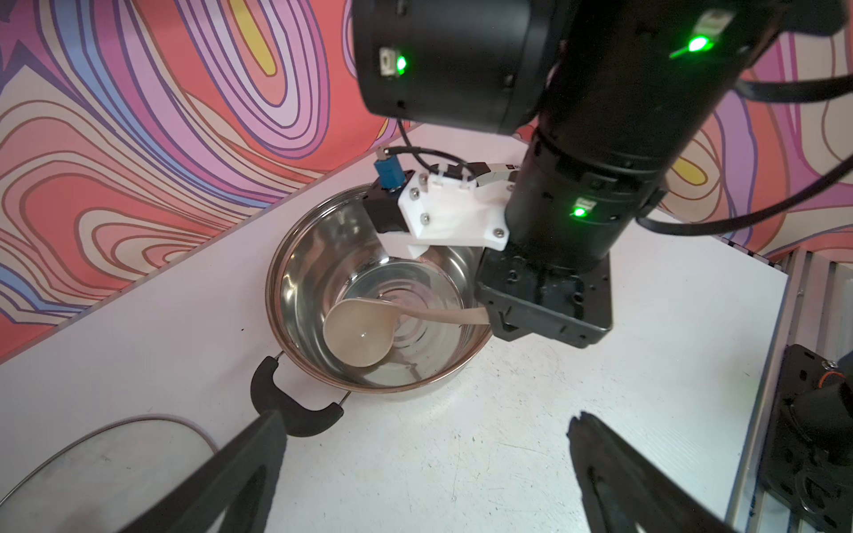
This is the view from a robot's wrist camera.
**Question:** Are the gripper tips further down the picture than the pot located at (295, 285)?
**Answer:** yes

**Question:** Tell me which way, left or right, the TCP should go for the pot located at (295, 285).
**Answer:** left

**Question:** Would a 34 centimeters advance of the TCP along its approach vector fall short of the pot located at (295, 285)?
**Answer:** no

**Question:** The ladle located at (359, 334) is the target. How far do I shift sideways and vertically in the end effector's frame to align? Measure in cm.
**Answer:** left by 8.0 centimeters / down by 13.8 centimeters

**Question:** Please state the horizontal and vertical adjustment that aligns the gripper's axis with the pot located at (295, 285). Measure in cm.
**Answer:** left by 15.5 centimeters / down by 9.3 centimeters

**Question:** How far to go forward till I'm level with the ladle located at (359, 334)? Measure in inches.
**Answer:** approximately 8.3 inches

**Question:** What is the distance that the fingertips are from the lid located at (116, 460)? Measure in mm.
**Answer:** approximately 433 millimeters

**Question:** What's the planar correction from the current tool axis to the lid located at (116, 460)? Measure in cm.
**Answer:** left by 33.7 centimeters / down by 23.7 centimeters

